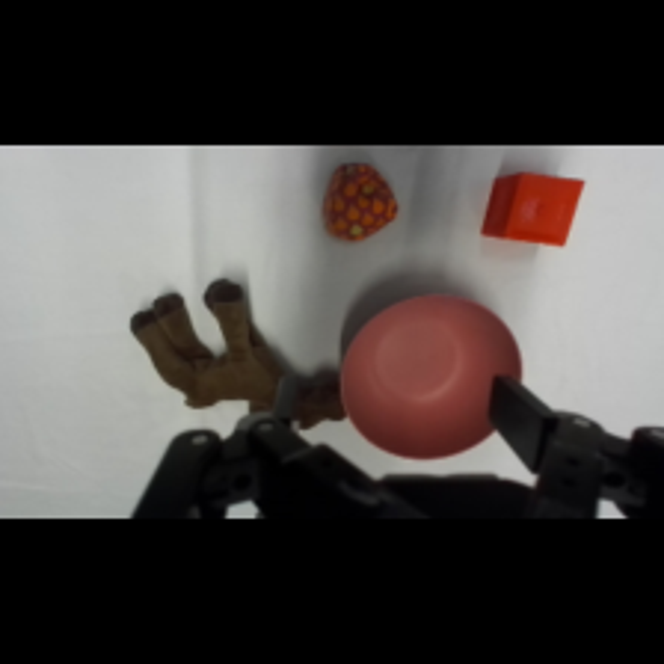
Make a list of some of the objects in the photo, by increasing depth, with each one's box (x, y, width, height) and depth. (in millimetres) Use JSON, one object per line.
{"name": "red patterned toy strawberry", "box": [323, 163, 74, 77], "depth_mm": 310}
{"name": "red block", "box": [483, 175, 101, 71], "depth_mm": 316}
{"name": "brown stuffed animal", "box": [130, 279, 214, 151], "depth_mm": 362}

